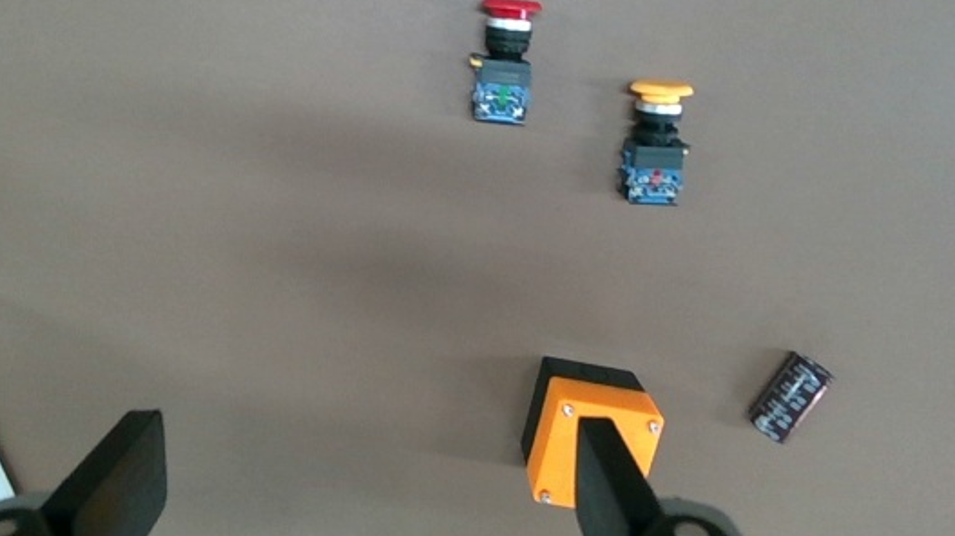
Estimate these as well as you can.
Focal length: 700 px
Q: With x counting up from the image's left edge, would assigning the orange block located at [559, 444]'s x to the small dark cylinder located at [791, 395] by mistake give an x that is too large or too small?
A: Too small.
Q: A pointer held at the orange block located at [559, 444] should indicate the small dark cylinder located at [791, 395]. Which way in the image does it aim horizontally, right or left?
A: Right.
